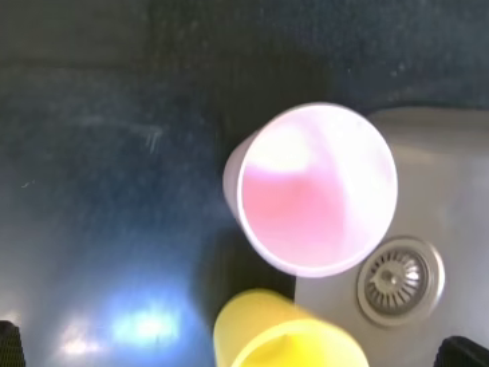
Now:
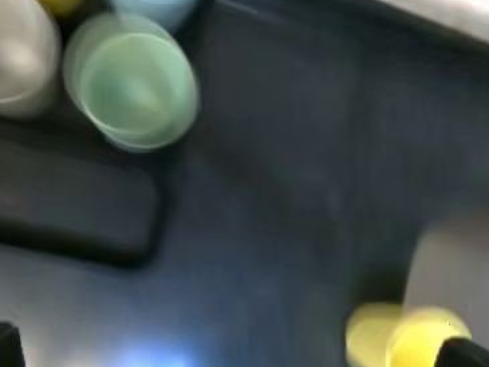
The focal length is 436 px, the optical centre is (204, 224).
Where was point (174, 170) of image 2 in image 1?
out of view
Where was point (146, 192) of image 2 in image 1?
out of view
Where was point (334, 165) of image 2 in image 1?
[151, 89]
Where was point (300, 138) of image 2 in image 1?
[82, 55]
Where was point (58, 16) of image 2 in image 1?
out of view
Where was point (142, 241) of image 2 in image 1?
out of view
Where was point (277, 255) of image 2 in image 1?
[82, 251]
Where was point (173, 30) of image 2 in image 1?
out of view
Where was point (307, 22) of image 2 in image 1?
out of view
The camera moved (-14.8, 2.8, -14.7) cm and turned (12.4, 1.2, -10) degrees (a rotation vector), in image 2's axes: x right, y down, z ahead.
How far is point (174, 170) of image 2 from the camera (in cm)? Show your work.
Same point in image 1: out of view, so can't triangulate
Depth: about 36.9 cm
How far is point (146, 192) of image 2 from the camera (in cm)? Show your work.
Same point in image 1: out of view, so can't triangulate
Depth: about 36.3 cm
